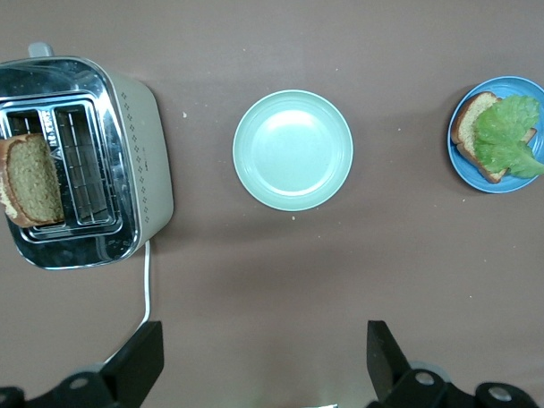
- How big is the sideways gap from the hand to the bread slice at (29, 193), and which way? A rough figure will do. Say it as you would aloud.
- Left two hundred seventy-eight millimetres
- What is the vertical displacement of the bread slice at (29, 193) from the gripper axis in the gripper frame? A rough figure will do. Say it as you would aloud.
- Up forty-six millimetres
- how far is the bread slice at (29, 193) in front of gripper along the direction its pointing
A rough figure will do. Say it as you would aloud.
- Two hundred twenty-three millimetres
